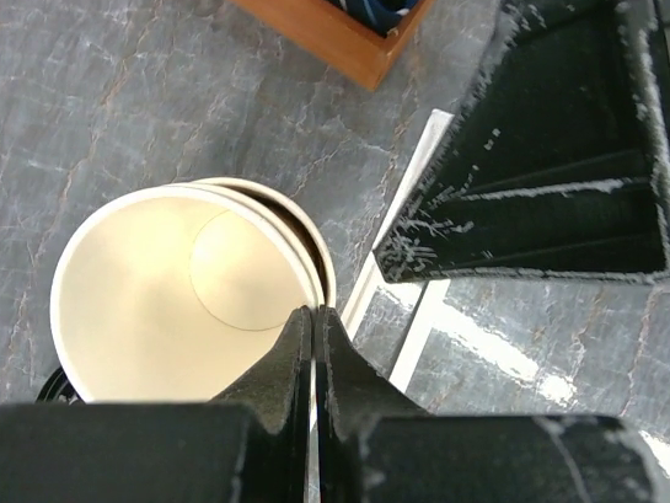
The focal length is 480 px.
- Compute the norm of the vector from the top cup at (155, 295) to the surface at (31, 370). Answer in cm.
= 14.1
- How far is the top cup at (155, 295) from me, looking through this camera in cm?
= 18.7
- In terms of distance from the camera, by what margin does the surface at (540, 245) exceed the surface at (609, 499) in cm?
= 9.7
- Distance of the surface at (112, 395) from the lens in cm?
= 16.1
- Determine the additional camera distance of the surface at (251, 126) over the surface at (557, 52). Answer in cm.
= 18.9
- How far into the scene is the surface at (31, 370), counting from the camera in cm?
= 26.7
- depth of the surface at (307, 76)
Answer in cm.
= 29.9
- From the surface at (609, 499), how far is the surface at (251, 126) in cm?
= 28.6
